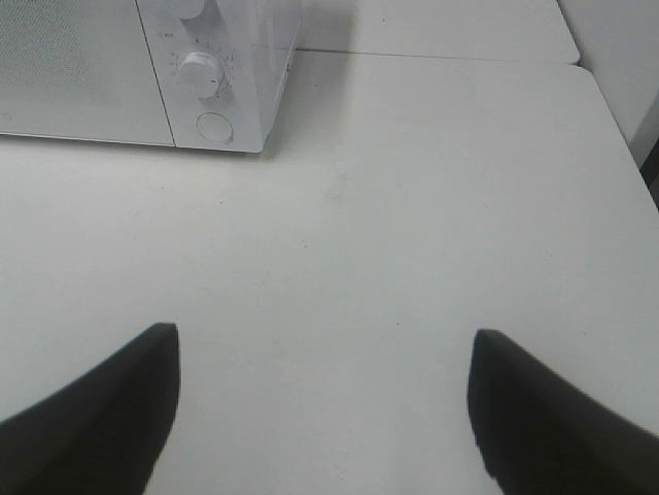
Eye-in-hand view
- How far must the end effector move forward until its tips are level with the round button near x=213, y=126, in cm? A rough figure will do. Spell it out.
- forty-one centimetres
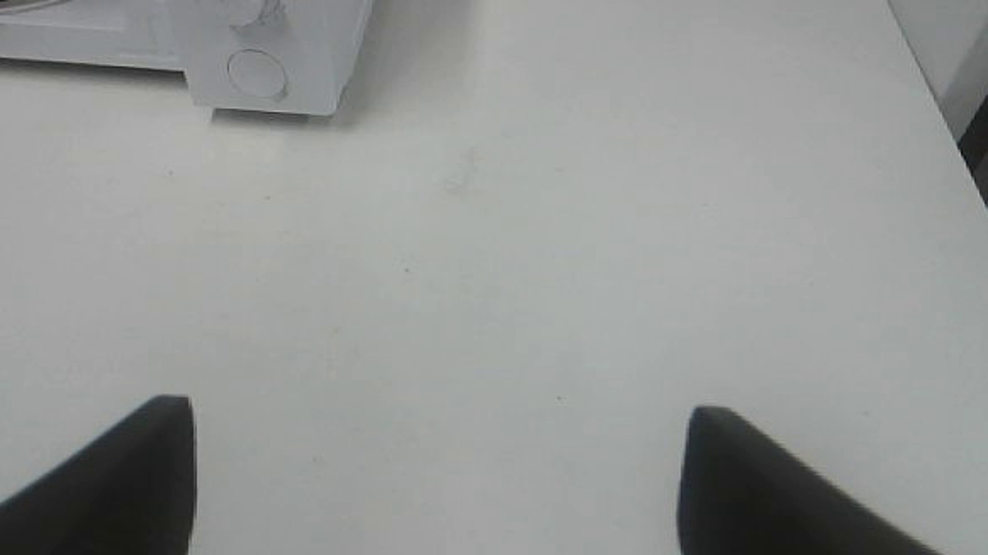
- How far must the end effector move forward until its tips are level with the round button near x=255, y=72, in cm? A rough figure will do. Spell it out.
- forty-one centimetres
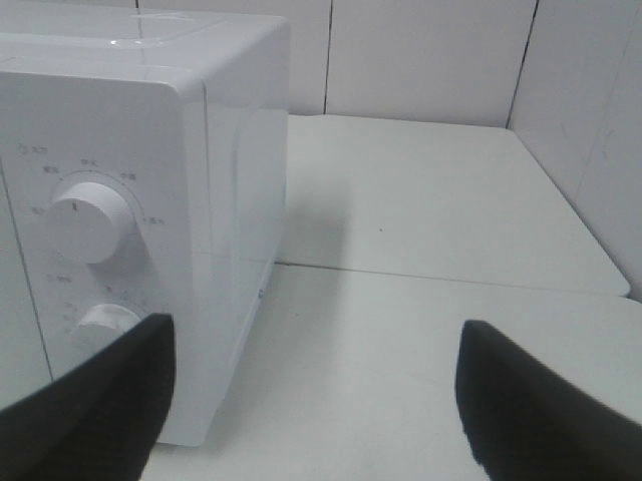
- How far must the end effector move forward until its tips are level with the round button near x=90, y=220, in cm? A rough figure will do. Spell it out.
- twelve centimetres
